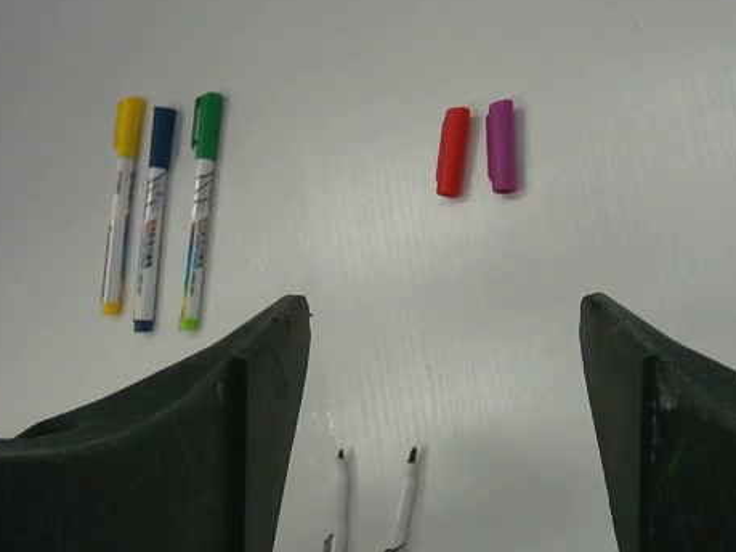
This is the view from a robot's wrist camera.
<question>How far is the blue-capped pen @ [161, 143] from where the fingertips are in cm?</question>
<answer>30.4 centimeters</answer>
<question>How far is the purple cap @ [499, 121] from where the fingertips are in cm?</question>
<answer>15.5 centimeters</answer>
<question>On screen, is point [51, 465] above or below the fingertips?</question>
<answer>below</answer>
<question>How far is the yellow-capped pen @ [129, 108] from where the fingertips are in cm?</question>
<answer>34.1 centimeters</answer>
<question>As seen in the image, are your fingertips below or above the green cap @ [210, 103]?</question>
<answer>below</answer>
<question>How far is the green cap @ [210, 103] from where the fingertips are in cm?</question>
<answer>28.0 centimeters</answer>
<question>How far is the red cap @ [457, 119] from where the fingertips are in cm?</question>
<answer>16.3 centimeters</answer>
